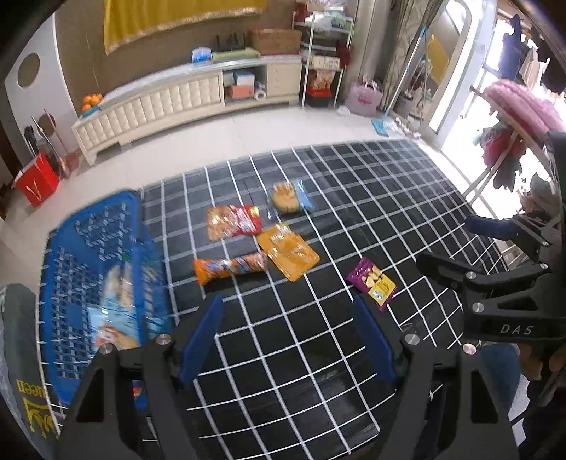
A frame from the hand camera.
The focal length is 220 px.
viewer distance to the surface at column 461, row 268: 0.1 m
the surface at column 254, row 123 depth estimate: 1.3 m
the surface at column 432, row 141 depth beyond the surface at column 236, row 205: 1.0 m
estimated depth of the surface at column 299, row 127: 1.3 m
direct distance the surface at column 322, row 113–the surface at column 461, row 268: 1.6 m
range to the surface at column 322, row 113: 1.4 m
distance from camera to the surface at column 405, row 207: 0.4 m
